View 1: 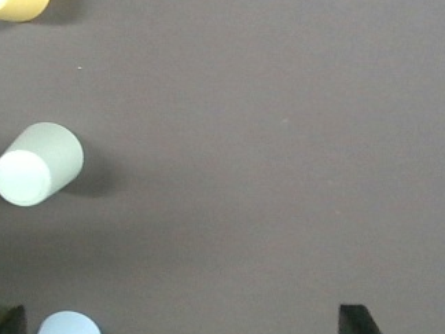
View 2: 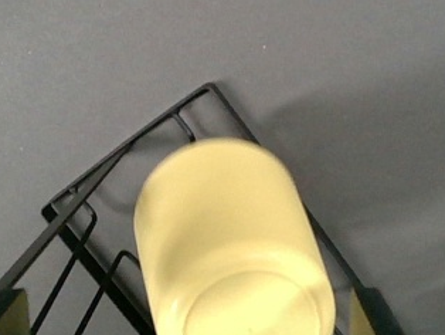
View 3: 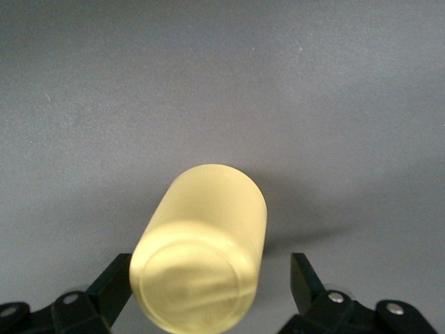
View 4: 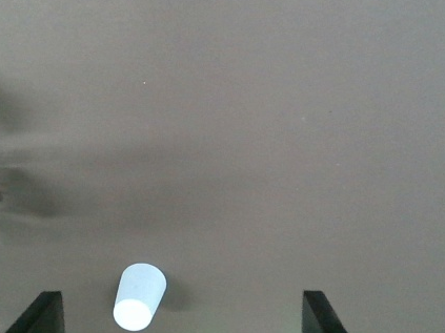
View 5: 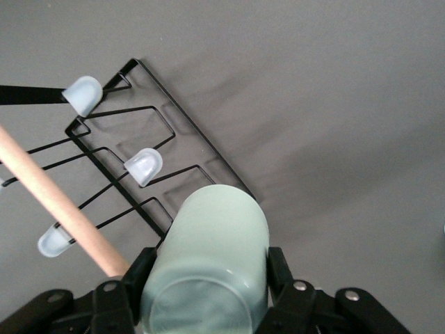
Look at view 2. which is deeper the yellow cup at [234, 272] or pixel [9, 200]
pixel [9, 200]

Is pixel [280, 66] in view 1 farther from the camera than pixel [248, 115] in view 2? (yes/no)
yes

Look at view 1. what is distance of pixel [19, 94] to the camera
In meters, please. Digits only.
0.562

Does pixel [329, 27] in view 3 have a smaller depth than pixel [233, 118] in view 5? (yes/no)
yes

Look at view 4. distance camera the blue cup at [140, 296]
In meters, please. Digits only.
0.582

